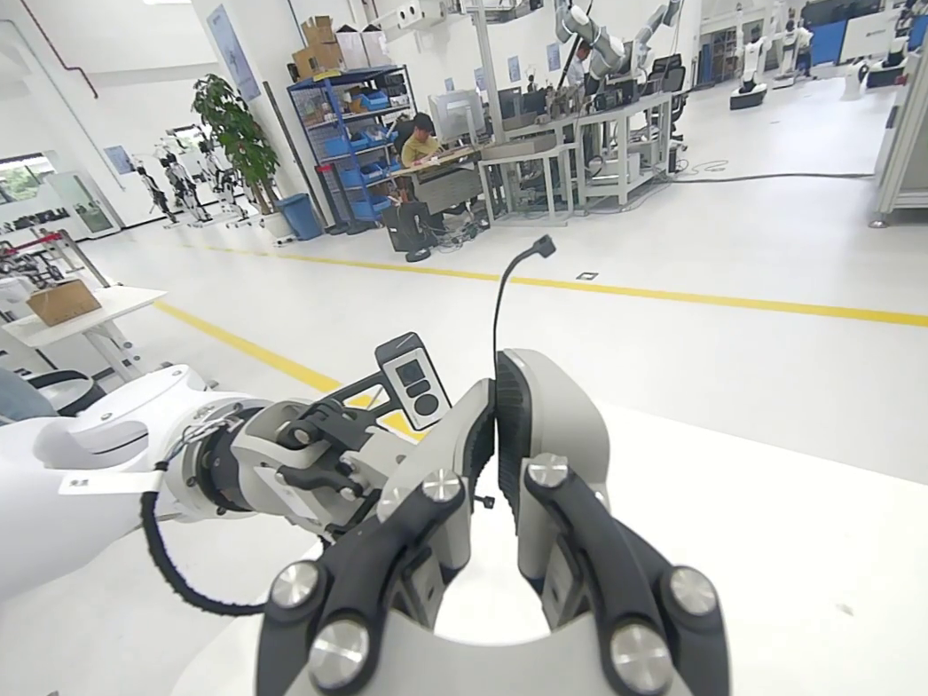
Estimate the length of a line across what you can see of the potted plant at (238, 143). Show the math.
True size: about 52.8 cm
Edge pixels: (224, 153), (261, 129)
Size in pixels = sqrt((261 - 224)^2 + (153 - 129)^2) = 44 px
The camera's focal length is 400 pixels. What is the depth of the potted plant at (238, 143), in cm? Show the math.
Depth = focal length * true size / size in pixels = 400 * 52.8 / 44 = 480.0 cm
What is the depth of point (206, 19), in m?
4.334
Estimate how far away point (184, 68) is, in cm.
547.4
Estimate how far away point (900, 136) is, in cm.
217.7
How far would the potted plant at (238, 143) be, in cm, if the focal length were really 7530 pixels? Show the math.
Depth = focal length * true size / size in pixels = 7530 * 52.8 / 44 = 9036.0 cm
